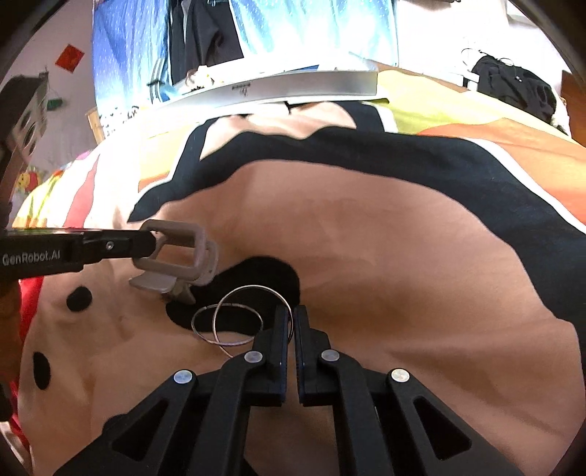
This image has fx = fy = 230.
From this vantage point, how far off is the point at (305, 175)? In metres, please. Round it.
The depth is 0.16 metres.
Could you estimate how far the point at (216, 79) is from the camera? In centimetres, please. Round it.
Maybe 36 centimetres.
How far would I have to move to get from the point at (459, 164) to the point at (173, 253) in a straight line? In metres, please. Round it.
About 0.23 metres.
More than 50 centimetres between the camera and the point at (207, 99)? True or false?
False
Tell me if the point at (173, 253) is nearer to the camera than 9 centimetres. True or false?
False
